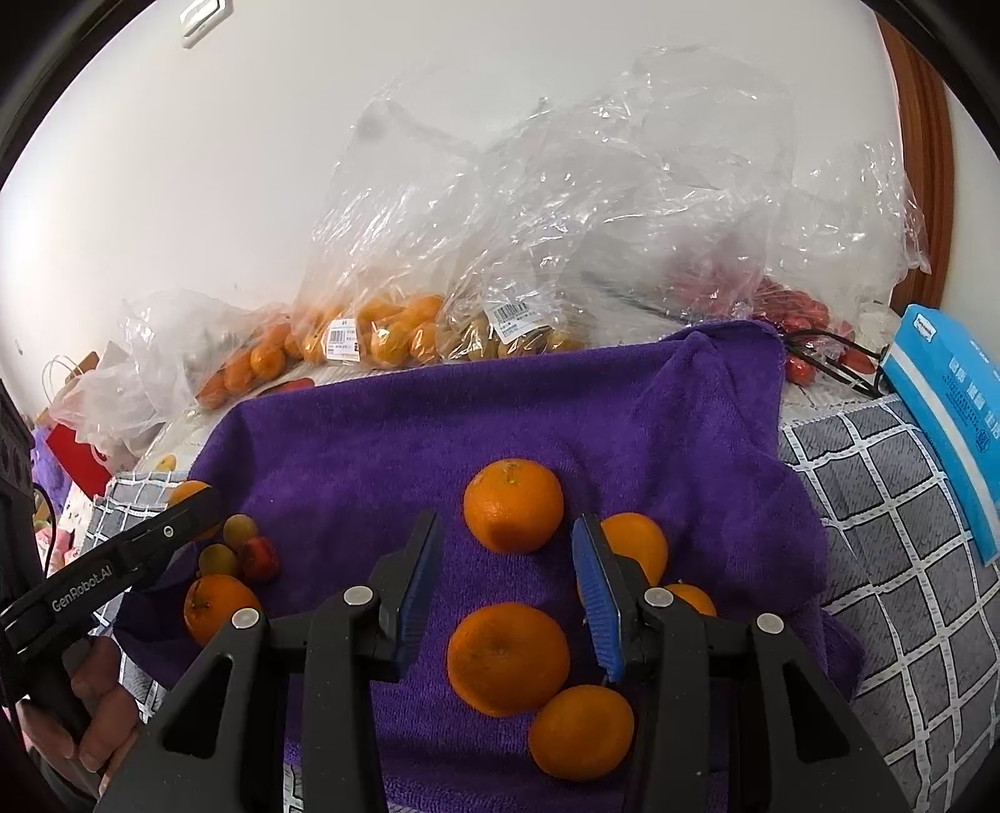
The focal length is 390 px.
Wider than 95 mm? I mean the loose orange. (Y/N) N.
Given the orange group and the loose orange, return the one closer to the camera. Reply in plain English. For the orange group versus the loose orange, closer to the camera is the orange group.
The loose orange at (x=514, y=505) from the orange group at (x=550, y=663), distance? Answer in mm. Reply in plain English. The Euclidean distance from the loose orange to the orange group measures 63 mm.
